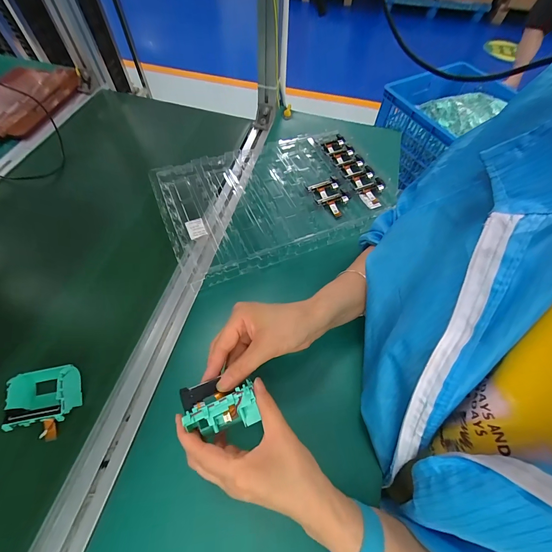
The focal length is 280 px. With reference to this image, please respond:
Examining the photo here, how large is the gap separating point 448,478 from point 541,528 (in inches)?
2.08

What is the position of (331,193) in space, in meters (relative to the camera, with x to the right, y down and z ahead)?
(0.111, -0.165, 0.562)

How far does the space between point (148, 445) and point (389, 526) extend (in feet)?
0.91

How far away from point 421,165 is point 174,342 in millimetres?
1258

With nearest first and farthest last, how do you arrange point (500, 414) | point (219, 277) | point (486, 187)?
1. point (500, 414)
2. point (486, 187)
3. point (219, 277)

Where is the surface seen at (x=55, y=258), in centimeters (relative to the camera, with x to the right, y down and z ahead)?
(-41.3, -3.2, 53.1)

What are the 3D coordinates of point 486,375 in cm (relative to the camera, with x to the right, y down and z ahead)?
(13.8, 6.5, 18.6)

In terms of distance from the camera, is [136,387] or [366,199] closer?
[136,387]

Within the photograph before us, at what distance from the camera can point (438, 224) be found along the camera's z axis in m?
0.26

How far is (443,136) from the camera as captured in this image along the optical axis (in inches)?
42.97

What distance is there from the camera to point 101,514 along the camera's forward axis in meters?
0.32

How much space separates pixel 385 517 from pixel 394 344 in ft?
0.57

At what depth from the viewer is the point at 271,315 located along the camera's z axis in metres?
0.29

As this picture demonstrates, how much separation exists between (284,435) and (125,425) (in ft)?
0.74

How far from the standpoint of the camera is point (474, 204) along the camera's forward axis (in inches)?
9.08

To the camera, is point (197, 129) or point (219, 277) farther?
point (197, 129)

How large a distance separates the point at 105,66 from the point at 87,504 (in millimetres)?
1689

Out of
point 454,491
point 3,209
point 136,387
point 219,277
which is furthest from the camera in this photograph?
point 3,209

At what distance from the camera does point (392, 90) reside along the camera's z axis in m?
1.24

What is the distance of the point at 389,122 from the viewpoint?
125.8 cm

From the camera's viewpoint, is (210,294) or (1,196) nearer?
(210,294)

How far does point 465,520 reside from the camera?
196 mm

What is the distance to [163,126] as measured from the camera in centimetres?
78.9
